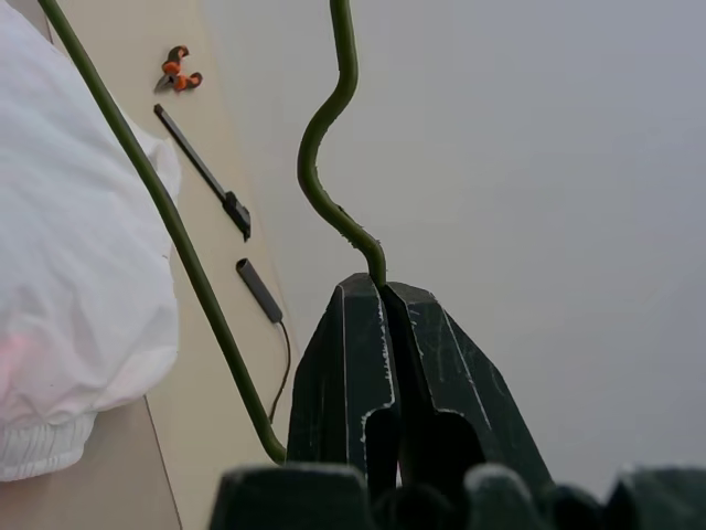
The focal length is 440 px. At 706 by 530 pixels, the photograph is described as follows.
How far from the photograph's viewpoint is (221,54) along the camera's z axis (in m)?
0.738

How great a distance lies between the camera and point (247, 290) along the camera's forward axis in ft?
1.924

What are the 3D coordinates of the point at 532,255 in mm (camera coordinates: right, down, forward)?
(259, -11, 627)

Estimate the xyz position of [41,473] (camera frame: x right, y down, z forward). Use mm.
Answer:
(-158, 107, 218)

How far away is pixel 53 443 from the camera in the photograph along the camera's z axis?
219 mm

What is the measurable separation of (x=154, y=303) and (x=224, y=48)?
580 mm

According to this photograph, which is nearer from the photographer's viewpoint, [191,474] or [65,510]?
[65,510]

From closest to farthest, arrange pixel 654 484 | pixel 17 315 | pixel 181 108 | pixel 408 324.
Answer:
1. pixel 654 484
2. pixel 408 324
3. pixel 17 315
4. pixel 181 108

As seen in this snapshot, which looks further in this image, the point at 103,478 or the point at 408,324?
the point at 103,478

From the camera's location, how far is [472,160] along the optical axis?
0.649 metres

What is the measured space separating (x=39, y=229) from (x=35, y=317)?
6.5cm

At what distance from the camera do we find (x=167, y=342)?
305 millimetres

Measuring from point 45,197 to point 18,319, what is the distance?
0.334 ft

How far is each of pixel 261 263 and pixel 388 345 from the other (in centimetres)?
62.0

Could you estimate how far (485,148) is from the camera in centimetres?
64.5

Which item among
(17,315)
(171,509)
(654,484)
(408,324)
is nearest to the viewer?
(654,484)

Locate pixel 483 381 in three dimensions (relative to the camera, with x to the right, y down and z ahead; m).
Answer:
(0.019, 0.017, 0.064)

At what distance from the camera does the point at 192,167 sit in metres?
0.549

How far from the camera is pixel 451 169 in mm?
656

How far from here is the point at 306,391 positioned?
0.211 feet

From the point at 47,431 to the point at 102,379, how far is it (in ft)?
0.115

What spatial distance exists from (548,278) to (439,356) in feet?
2.022

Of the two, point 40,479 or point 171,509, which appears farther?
point 171,509
